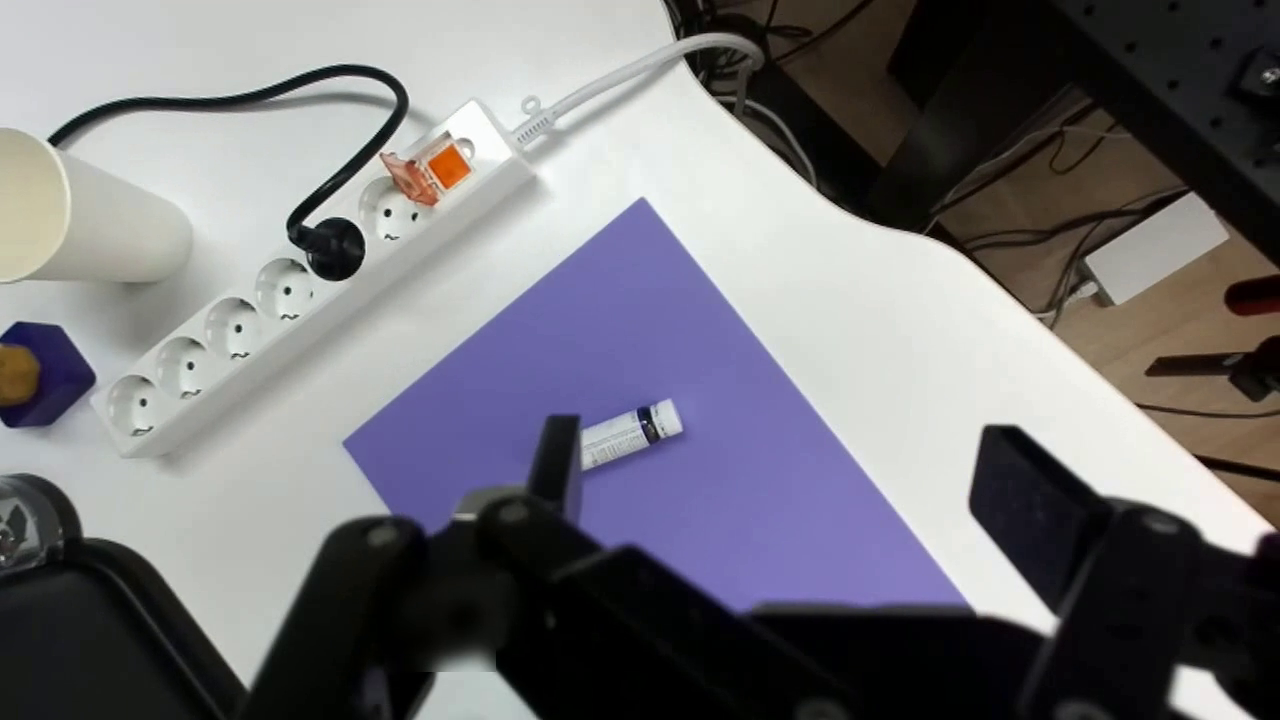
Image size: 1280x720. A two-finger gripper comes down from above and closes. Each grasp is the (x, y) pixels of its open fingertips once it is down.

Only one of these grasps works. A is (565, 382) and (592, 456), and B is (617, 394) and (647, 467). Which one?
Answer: B

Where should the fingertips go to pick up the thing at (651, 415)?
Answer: [[624, 396], [649, 461]]

